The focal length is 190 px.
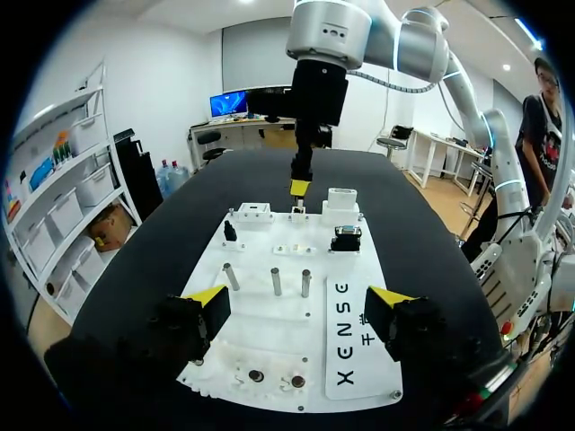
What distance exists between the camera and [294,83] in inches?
6.81

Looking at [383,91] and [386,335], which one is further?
[383,91]

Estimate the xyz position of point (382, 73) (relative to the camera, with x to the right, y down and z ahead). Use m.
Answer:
(1.302, -2.219, 2.007)

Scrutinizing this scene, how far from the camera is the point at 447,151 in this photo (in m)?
2.319

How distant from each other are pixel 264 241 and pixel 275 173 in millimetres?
290

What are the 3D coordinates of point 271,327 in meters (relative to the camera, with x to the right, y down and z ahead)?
(-0.025, 0.110, 0.169)

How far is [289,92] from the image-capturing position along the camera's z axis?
0.585 feet

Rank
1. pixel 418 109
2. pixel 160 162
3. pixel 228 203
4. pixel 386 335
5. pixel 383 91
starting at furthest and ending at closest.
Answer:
pixel 383 91, pixel 418 109, pixel 160 162, pixel 228 203, pixel 386 335

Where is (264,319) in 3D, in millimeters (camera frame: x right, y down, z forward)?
(-33, 104, 176)

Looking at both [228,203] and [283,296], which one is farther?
[228,203]

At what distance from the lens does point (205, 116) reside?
246.8cm

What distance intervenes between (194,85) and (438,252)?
3193 mm

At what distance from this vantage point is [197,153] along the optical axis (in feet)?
7.973

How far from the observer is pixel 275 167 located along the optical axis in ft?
1.846

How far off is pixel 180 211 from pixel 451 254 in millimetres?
551

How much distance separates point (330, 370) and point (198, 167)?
300.4 centimetres

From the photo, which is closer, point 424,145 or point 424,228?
point 424,228

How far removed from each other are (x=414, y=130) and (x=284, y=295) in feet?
9.810

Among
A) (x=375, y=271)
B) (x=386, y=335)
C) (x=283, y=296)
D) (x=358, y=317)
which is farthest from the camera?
(x=375, y=271)

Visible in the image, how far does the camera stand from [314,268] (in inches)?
9.37

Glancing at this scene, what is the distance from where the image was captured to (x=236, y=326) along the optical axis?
0.167 m

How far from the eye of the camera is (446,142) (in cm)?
181.3

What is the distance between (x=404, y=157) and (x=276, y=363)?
3.169 meters
